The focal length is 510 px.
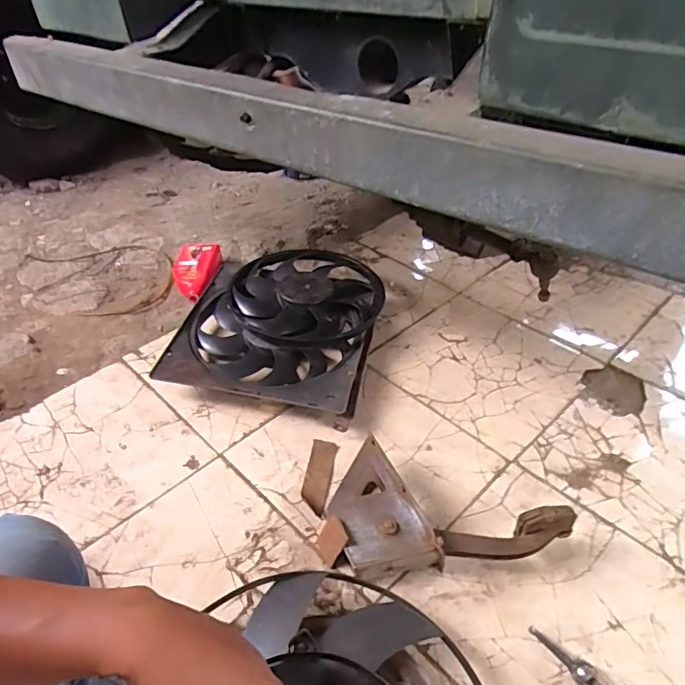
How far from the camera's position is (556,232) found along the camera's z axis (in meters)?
0.624

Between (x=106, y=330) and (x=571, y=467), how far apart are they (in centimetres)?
104.4

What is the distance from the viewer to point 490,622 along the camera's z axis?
29.89 inches

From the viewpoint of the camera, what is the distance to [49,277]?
1.295 meters

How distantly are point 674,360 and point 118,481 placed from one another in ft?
3.946

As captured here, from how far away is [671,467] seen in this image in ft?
3.225

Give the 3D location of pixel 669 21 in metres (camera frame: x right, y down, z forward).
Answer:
(0.320, -0.314, 0.556)

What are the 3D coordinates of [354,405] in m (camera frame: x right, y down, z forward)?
(0.022, 0.131, 1.029)

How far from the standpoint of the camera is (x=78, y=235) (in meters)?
1.460

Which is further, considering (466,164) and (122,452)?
(122,452)

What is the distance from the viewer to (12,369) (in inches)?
40.21

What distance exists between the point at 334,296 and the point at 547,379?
0.516 metres

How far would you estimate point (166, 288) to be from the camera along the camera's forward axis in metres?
1.318

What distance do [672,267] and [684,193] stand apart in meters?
0.077

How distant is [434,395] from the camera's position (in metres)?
1.113

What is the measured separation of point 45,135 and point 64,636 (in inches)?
67.56

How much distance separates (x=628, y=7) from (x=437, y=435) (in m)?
0.710

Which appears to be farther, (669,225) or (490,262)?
(490,262)

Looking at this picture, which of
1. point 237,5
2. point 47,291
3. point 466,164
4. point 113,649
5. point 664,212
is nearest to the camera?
point 113,649

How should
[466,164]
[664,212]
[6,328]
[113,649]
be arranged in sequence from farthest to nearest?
[6,328] > [466,164] > [664,212] > [113,649]

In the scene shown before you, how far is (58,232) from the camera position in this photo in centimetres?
148.9

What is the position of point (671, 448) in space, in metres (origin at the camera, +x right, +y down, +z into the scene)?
(0.624, 0.207, 1.013)

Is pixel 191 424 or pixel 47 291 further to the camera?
pixel 47 291
